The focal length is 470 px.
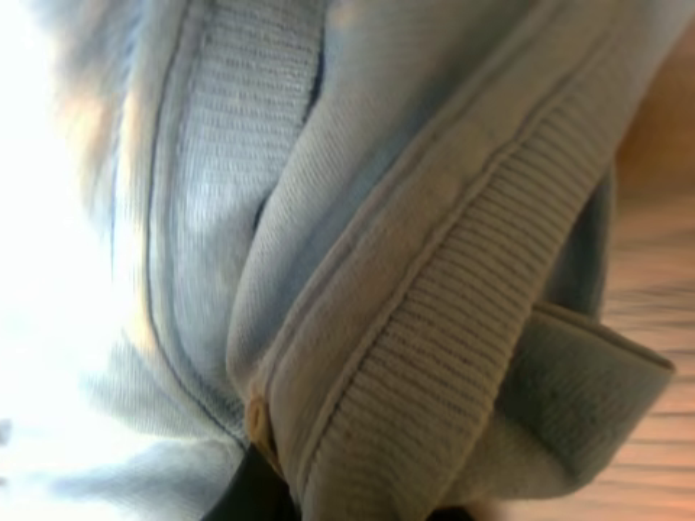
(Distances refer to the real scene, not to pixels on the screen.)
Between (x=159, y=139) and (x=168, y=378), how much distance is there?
0.200 ft

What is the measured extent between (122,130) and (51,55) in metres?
0.03

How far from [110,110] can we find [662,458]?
0.14 metres

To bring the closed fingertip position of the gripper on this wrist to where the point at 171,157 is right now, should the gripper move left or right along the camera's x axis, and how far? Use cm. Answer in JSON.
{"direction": "left", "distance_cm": 3.7}

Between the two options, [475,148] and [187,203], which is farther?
[187,203]

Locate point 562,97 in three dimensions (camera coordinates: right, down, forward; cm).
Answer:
(3.6, -2.7, 7.8)

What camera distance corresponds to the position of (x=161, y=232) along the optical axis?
10.9 cm

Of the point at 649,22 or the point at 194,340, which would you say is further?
the point at 194,340

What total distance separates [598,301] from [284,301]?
6.2 centimetres

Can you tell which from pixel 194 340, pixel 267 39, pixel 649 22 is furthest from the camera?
pixel 194 340

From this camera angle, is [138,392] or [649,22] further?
[138,392]

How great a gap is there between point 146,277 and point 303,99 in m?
0.06

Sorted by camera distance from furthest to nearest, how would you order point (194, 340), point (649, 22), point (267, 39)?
point (194, 340)
point (267, 39)
point (649, 22)

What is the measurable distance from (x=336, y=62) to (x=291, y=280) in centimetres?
4.3

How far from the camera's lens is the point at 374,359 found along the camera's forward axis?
0.227ft

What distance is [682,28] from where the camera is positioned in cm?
7.0

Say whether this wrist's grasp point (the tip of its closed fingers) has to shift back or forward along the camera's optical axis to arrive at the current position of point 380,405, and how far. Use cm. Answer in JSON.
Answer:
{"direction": "back", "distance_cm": 2.8}

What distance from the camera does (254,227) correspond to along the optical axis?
104 mm

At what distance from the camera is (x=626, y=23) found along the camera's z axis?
0.07 metres

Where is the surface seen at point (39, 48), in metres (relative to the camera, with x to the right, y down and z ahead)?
(-0.072, -0.050, 0.108)

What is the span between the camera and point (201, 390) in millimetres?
119

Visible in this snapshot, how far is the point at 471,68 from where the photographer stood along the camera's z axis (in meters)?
0.08

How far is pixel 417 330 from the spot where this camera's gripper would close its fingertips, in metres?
0.04

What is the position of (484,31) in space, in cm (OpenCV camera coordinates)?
(2.3, -3.8, 7.9)

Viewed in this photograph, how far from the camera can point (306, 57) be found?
0.299 ft

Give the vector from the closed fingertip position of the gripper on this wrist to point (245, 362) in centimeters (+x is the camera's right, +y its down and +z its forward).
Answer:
(-2.1, -1.1, 0.9)

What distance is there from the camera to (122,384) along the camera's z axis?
0.427 ft
